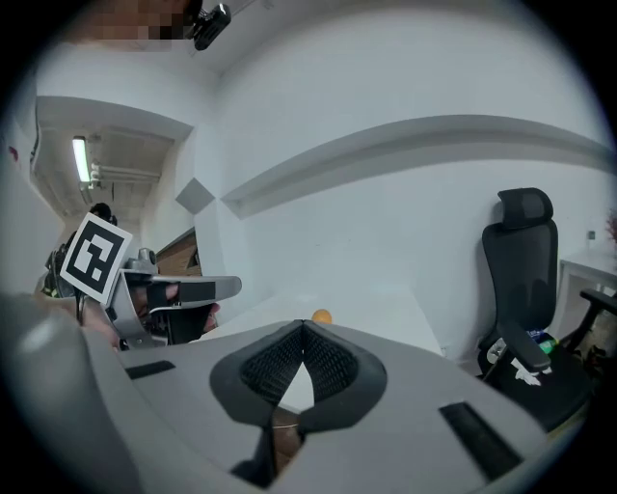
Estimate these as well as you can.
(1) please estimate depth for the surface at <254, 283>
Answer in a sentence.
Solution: That's 103.4cm.
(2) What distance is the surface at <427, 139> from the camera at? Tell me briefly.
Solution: 48.1cm or so.
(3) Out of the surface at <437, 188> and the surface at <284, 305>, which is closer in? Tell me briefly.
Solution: The surface at <437, 188>.
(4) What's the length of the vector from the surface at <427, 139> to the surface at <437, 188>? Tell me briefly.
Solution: Around 25.0cm, point to point.
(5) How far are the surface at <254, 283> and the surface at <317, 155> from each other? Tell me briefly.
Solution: Roughly 93.1cm.
